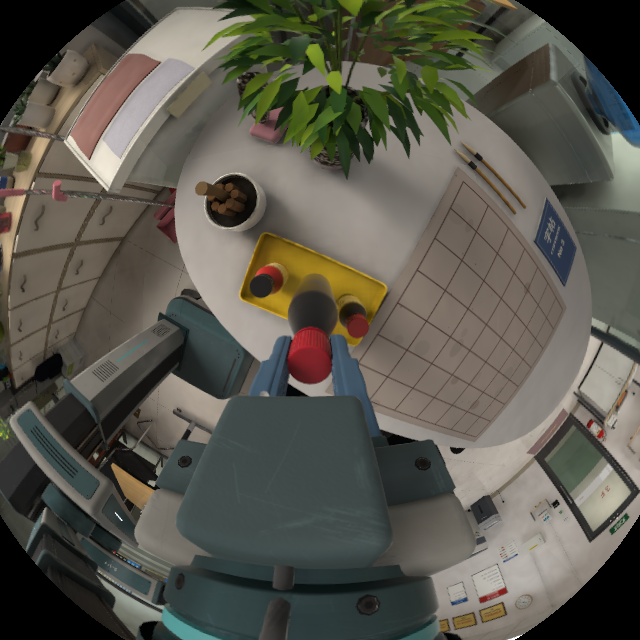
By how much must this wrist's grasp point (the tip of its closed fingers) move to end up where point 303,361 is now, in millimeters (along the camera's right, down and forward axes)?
(-3, 6, -34)

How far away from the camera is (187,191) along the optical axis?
13.36 inches

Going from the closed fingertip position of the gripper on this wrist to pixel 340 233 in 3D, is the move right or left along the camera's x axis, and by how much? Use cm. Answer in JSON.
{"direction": "right", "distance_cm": 4.2}

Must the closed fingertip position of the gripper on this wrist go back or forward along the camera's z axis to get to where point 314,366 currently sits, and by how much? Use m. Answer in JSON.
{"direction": "back", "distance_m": 0.032}

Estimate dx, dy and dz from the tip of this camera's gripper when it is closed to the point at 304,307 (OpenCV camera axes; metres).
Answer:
(-0.007, -0.030, 0.027)

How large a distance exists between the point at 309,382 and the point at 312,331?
3.5 cm

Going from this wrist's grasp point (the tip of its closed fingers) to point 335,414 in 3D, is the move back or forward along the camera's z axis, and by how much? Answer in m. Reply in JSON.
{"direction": "back", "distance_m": 0.125}

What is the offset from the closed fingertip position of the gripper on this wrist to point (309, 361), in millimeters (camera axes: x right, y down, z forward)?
(0, 6, -34)

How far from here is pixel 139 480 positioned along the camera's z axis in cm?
80.7

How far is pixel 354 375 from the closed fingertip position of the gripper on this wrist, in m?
0.062

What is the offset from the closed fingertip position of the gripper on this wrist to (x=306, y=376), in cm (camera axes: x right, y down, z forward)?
(-0.2, 1.6, -3.0)

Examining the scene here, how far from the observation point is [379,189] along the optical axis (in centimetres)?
34.8

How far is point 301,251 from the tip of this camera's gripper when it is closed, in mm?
258

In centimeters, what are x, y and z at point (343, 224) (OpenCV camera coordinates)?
(4.1, -16.7, 37.1)

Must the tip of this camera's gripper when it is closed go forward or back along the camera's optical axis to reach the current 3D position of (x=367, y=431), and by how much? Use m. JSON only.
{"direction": "back", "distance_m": 0.129}

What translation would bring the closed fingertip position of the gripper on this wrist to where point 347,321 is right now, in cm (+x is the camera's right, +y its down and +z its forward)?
(4.4, -1.7, 14.1)

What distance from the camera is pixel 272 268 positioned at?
31.7 cm

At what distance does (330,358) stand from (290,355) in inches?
0.95

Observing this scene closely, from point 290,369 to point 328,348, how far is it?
28mm

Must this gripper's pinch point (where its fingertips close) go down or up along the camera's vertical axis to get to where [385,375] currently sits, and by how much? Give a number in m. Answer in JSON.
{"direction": "down", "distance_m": 0.102}
